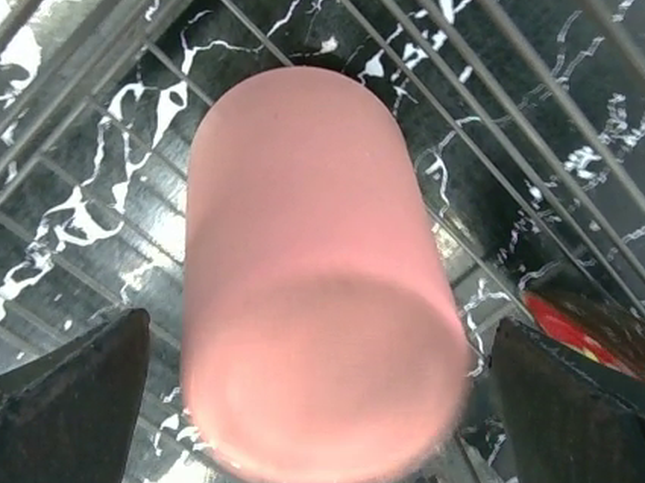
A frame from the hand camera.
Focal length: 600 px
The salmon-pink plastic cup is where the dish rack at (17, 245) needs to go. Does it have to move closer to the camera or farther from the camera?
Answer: closer
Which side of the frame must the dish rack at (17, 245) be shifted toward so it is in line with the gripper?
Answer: right
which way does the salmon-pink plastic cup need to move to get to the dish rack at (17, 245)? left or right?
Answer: left
